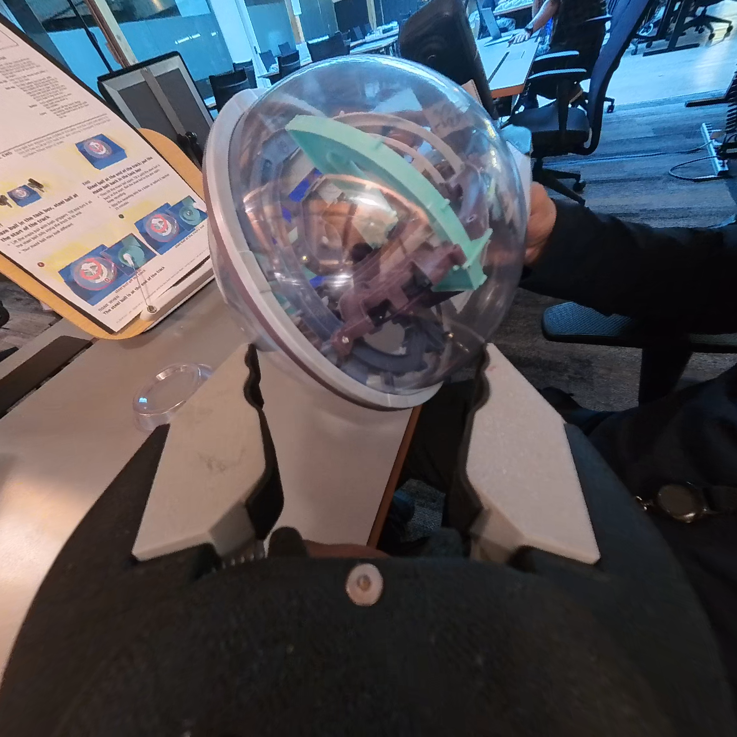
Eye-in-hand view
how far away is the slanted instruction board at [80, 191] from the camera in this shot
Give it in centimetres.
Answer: 44.9 cm
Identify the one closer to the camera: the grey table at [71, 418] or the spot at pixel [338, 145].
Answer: the spot at pixel [338, 145]
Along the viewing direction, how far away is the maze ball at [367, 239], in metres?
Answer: 0.109 m
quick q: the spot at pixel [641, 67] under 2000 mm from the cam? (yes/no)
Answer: no
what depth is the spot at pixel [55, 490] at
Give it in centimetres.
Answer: 34.8 cm
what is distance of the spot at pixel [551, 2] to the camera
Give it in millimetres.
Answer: 2232 mm
